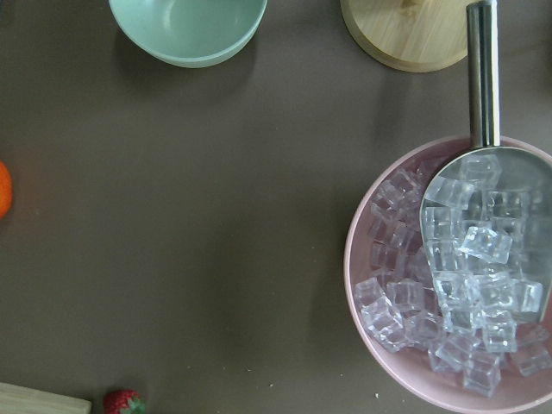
Along the viewing direction, how far away is pixel (359, 211) in centimetres? Use a full sentence. Answer: From the look of it, pixel (359, 211) is 28.3 centimetres from the camera.
How far off is pixel (222, 16) from whoever took this picture in centimetres? Use a full sentence. Answer: Pixel (222, 16) sits 38.2 centimetres from the camera.
Less than 30 centimetres from the camera: is that where pixel (113, 338) is? Answer: no
Work out how far pixel (124, 297) is from the camera's viewpoint. Give it in centimetres. Use a full sentence. Answer: The distance from the camera to pixel (124, 297) comes out to 37.1 centimetres.
Is pixel (480, 232) in excess of 50 centimetres from the lens? Answer: no
Distance from pixel (124, 297) to pixel (335, 34) in centimetres? Use a full sentence. Answer: The Euclidean distance from pixel (335, 34) to pixel (124, 297) measures 32.4 centimetres.
camera to pixel (335, 34) distance pls
Give it in centimetres. Use a full sentence. Answer: The distance from the camera to pixel (335, 34) comes out to 39.3 centimetres.
